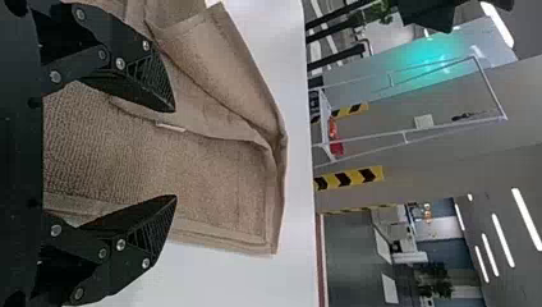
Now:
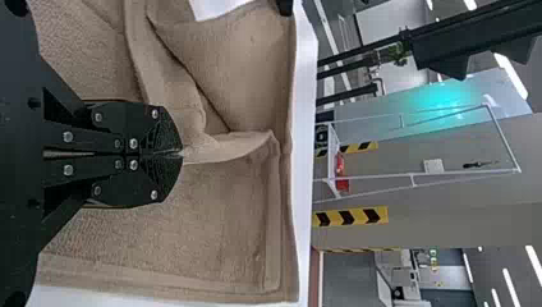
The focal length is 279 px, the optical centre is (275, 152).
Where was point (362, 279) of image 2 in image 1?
[361, 236]
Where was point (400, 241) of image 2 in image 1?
[396, 196]
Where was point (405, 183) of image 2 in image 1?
[398, 141]
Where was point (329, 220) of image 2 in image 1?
[326, 183]
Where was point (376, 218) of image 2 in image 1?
[372, 177]
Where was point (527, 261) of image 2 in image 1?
[513, 203]
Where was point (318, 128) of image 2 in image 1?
[311, 94]
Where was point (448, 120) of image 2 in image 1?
[435, 75]
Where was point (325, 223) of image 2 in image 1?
[323, 186]
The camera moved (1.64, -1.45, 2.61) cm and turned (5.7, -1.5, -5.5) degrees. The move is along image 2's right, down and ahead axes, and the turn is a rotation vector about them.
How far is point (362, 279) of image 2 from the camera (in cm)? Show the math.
In image 1: (361, 236)
Lens distortion: small
With the camera's turn undone = (361, 236) rotated by (-5.7, 1.5, 5.5) degrees = (362, 277)
Shift in y = 277 − 279 = -2 px, too small to triangulate
Depth by eye ≈ 455.0 cm
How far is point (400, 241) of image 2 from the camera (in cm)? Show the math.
In image 1: (396, 196)
Lens distortion: small
With the camera's turn undone = (396, 196) rotated by (-5.7, 1.5, 5.5) degrees = (401, 238)
Shift in y = 238 − 241 = -3 px, too small to triangulate
Depth by eye ≈ 236.9 cm
